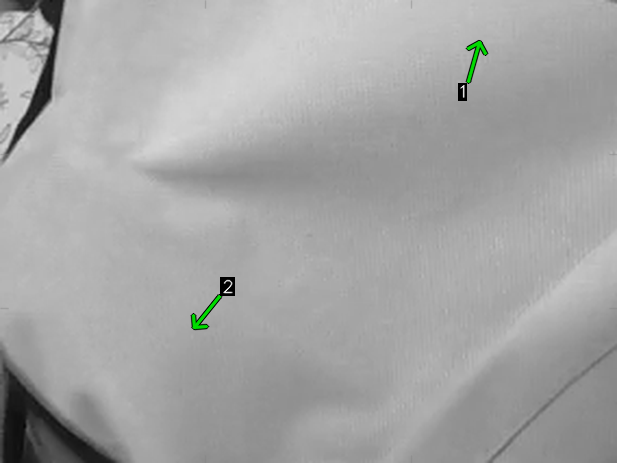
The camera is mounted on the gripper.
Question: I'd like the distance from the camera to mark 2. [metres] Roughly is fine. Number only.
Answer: 0.23

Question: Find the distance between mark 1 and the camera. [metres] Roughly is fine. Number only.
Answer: 0.20

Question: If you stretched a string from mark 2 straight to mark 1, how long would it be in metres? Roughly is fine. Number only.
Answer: 0.11

